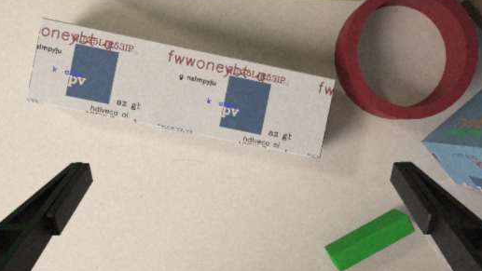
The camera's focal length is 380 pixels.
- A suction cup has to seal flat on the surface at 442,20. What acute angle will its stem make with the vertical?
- 90°
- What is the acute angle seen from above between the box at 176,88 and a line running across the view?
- 11°
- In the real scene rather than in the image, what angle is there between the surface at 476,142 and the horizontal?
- 90°
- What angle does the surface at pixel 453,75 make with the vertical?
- 0°
